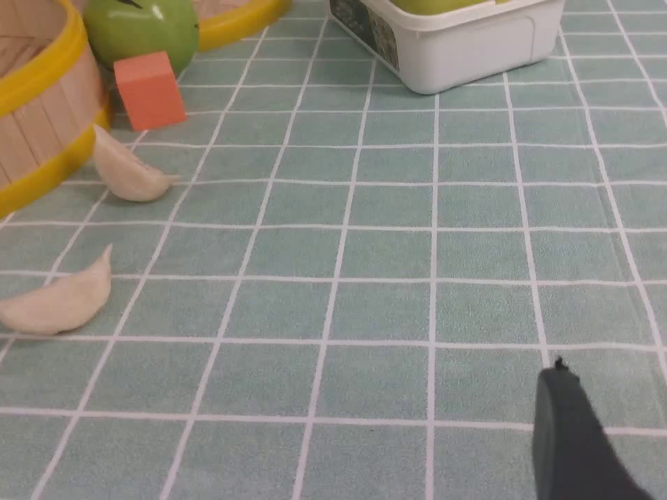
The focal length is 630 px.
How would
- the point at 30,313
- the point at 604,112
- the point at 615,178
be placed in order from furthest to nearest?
the point at 604,112 → the point at 615,178 → the point at 30,313

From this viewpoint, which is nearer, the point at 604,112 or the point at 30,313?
the point at 30,313

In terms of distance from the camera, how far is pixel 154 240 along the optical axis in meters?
0.361

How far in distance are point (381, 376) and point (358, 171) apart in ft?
0.515

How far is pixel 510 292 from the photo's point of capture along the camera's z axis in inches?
11.76

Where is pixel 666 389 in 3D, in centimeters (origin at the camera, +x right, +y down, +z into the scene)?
(13.6, 5.7, 24.8)

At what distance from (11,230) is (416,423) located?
0.270 metres

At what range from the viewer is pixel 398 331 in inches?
11.36

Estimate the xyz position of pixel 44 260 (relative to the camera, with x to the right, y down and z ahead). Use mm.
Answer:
(-157, 6, 358)

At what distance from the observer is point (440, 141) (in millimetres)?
403

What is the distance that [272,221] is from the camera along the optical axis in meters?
0.362

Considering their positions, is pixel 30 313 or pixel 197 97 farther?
pixel 197 97

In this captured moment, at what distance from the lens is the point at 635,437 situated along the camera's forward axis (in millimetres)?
234

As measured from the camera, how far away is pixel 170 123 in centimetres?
45.7

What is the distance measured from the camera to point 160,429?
0.266 metres

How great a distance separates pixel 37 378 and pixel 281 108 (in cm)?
24.7

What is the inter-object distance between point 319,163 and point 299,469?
21.0cm

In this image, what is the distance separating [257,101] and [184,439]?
10.98 inches

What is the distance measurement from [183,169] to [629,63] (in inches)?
12.84

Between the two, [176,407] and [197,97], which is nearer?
[176,407]

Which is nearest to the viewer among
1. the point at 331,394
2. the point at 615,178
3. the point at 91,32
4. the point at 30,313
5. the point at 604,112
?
the point at 331,394

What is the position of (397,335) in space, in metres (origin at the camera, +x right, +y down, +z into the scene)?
(0.029, 0.039, 0.287)

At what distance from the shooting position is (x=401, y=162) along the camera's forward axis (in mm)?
391
